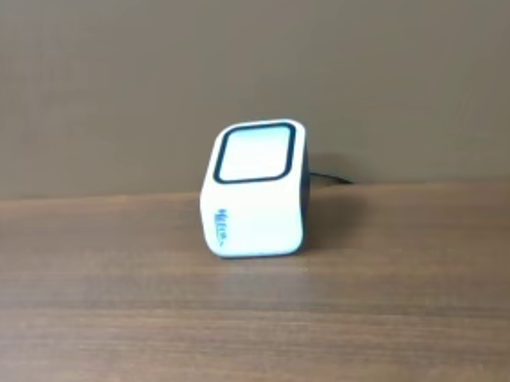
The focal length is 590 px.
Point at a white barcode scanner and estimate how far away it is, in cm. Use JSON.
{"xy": [256, 188], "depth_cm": 50.3}
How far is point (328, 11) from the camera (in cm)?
55.3
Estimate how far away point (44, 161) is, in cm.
70.2
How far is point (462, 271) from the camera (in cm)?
45.7
